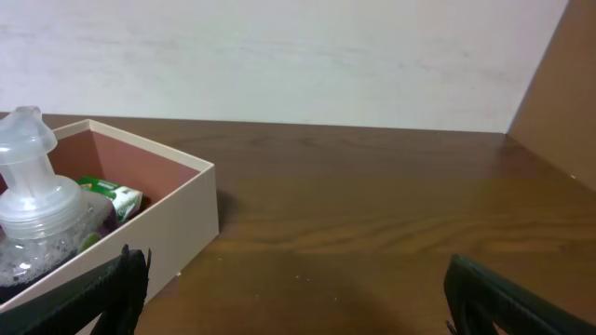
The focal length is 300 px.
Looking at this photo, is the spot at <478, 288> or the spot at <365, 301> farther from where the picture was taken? the spot at <365, 301>
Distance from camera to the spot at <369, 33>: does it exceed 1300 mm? no
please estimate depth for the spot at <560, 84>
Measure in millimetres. approximately 557 mm
